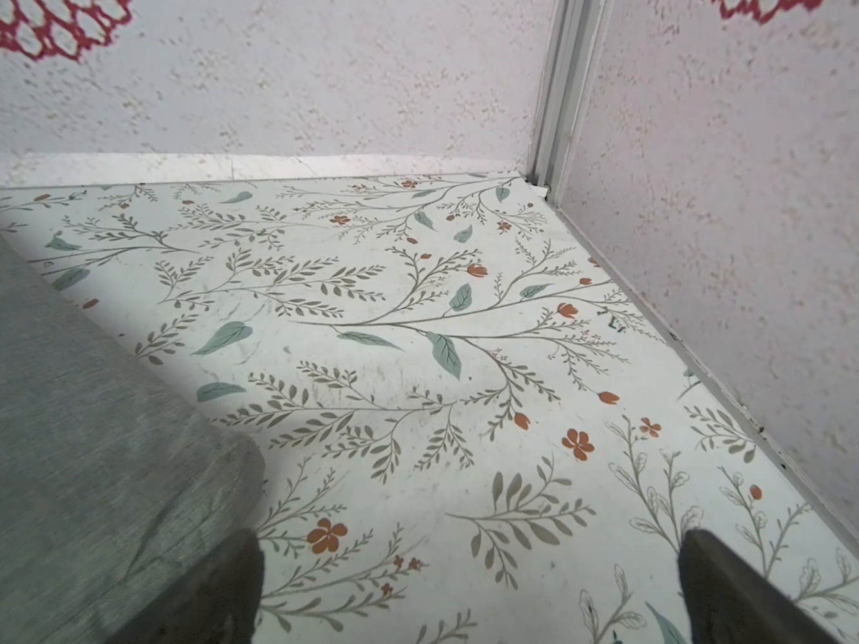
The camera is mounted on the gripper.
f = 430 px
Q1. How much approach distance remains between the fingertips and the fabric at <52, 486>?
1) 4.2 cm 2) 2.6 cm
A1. 1

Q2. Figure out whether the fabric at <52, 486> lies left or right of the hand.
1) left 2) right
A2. 1

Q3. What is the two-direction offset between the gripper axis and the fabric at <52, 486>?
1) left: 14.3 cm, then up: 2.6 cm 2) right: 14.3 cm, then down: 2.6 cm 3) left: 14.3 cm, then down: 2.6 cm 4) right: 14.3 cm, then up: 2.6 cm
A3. 3

